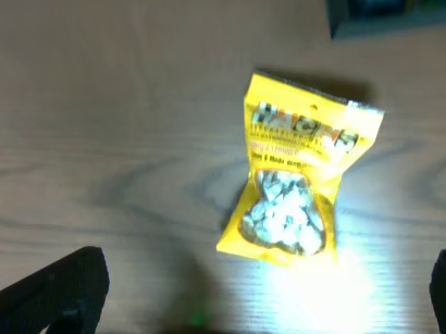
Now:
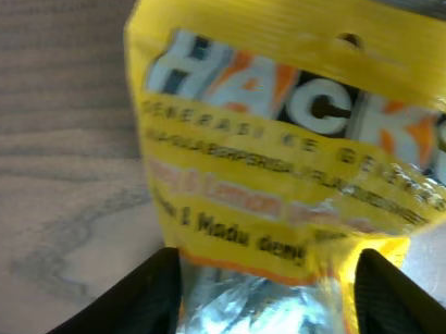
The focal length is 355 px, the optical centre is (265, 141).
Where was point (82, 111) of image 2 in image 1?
[224, 127]
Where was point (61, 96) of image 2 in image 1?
[217, 121]
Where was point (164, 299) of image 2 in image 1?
on the gripper
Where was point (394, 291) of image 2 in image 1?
on the gripper
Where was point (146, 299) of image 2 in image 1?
on the gripper
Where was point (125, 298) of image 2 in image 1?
on the gripper
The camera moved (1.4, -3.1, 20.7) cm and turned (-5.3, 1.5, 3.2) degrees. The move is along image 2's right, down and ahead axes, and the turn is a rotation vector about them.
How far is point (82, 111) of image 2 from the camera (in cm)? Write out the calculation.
Same point in image 1: (224, 127)
Lens distortion: small
Without the rotation = (224, 127) rotated by (5.3, -1.5, -3.2) degrees = (213, 96)
Disparity in x = 213 − 82 = 131 px
Pixels from centre = 213 − 265 = -52 px
Depth = (focal length × move right − pixels from centre × move ahead) ÷ disparity = (355 × 1.4 − (-52) × 20.7) ÷ 131 = (497 − (-1076.4)) ÷ 131 = 1573.4 ÷ 131 = 12.0 cm
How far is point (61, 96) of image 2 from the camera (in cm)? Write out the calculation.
Same point in image 1: (217, 121)
Lens distortion: small
Without the rotation = (217, 121) rotated by (5.3, -1.5, -3.2) degrees = (205, 91)
Disparity in x = 205 − 61 = 144 px
Pixels from centre = 205 − 265 = -60 px
Depth = (focal length × move right − pixels from centre × move ahead) ÷ disparity = (355 × 1.4 − (-60) × 20.7) ÷ 144 = (497 − (-1242)) ÷ 144 = 1739 ÷ 144 = 12.1 cm
